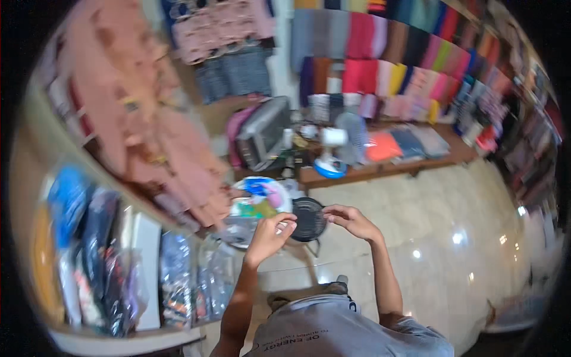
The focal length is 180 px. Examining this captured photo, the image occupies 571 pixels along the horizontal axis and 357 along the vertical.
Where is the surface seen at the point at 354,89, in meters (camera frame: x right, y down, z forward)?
(0.513, -0.765, 1.255)

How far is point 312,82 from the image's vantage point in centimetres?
123.3

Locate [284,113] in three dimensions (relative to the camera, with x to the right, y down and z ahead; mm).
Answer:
(-35, -498, 1205)

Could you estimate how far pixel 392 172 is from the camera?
1.554 meters

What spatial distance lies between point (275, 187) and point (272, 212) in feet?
0.508

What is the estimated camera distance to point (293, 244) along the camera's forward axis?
1.508 meters

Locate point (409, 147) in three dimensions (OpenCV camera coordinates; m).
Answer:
(1.090, -0.345, 1.384)

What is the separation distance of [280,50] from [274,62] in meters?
0.098

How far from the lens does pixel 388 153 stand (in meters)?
1.423

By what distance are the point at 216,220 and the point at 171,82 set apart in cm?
74.1

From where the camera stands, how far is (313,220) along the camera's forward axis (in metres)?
1.044

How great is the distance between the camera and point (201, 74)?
2.695 feet

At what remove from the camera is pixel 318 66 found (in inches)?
43.30

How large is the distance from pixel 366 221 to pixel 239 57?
1052 mm

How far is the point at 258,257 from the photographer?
34.2 centimetres

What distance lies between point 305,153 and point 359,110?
59.6cm

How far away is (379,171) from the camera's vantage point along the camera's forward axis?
1.563 meters

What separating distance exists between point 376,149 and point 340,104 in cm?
49.7
